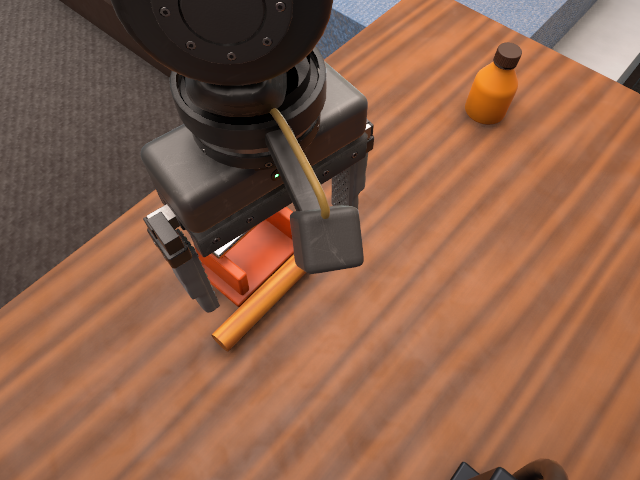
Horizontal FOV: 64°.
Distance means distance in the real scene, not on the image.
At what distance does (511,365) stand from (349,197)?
330 mm

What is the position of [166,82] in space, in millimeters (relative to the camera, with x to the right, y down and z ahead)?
(-568, -583, 1903)

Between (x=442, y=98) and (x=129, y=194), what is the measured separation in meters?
1.17

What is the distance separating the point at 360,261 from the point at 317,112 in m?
0.07

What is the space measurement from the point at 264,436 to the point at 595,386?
0.36 meters

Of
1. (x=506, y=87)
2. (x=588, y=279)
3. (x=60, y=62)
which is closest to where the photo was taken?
(x=588, y=279)

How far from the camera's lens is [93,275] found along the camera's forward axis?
605 millimetres

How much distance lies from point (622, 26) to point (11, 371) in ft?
5.25

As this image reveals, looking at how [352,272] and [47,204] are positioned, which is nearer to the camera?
[352,272]

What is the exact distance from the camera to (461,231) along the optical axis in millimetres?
655

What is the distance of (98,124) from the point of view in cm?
178.6

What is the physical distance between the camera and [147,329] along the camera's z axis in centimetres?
57.3

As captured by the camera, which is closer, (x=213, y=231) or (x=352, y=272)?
(x=213, y=231)

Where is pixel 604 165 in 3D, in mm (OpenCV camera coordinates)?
(398, -104, 720)

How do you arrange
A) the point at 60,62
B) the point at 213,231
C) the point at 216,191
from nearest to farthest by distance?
the point at 216,191 → the point at 213,231 → the point at 60,62

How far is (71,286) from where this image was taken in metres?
0.60

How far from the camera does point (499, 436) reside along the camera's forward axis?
52.7 cm

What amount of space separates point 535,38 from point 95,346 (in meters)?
1.06

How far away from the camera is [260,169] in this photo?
24.3cm

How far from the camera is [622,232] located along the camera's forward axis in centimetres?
66.3

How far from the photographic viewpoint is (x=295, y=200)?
207mm

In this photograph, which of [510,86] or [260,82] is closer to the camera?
[260,82]

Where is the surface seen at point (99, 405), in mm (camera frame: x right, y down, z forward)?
(-227, 170, 529)
